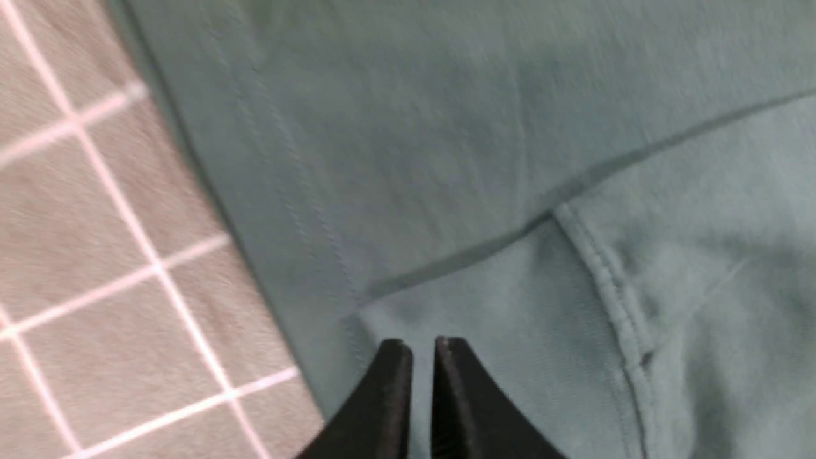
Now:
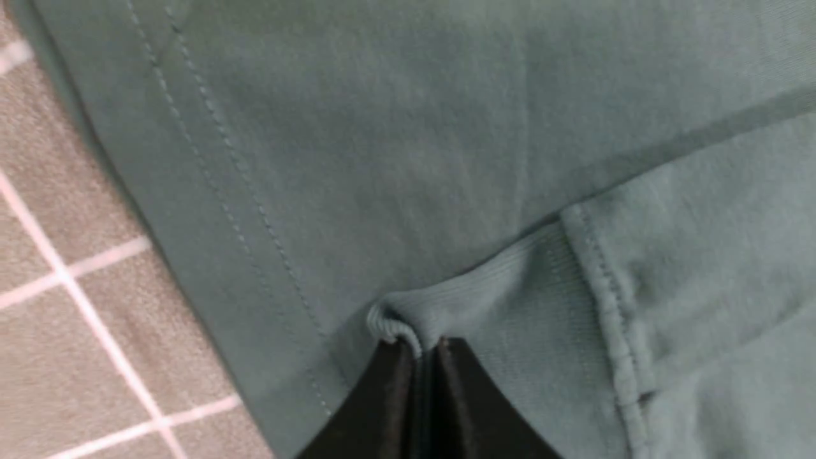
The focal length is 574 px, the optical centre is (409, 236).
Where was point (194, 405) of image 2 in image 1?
[259, 377]
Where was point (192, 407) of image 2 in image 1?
[257, 378]
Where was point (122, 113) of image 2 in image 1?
[214, 134]
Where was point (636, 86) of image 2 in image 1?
[608, 103]
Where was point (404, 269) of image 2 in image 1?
[431, 254]
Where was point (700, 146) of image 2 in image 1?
[662, 149]
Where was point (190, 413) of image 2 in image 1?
[256, 384]
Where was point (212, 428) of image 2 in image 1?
[273, 397]
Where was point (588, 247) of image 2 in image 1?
[579, 232]
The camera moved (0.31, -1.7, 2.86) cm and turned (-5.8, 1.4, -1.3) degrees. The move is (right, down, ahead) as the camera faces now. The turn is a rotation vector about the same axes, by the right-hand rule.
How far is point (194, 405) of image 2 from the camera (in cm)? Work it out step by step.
Same point in image 1: (259, 377)
Lens distortion: small
Without the rotation = (259, 377) rotated by (5.8, -1.4, 1.3) degrees = (244, 314)
Shift in y = 314 − 405 = -91 px
Pixels from centre = 314 − 236 = 78 px
Depth = (focal length × move down − pixels from centre × move ahead) / shift = (574 × (-1.7) − 78 × 2.86) / (-91) = (-975.8 − 223.08) / (-91) = -1198.88 / (-91) = 13.2 cm
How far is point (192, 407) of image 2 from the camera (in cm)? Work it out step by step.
Same point in image 1: (257, 378)
Lens distortion: small
Without the rotation = (257, 378) rotated by (5.8, -1.4, 1.3) degrees = (242, 315)
Shift in y = 315 − 407 = -92 px
Pixels from centre = 315 − 236 = 79 px
Depth = (focal length × move down − pixels from centre × move ahead) / shift = (574 × (-1.7) − 79 × 2.86) / (-92) = (-975.8 − 225.94) / (-92) = -1201.74 / (-92) = 13.1 cm
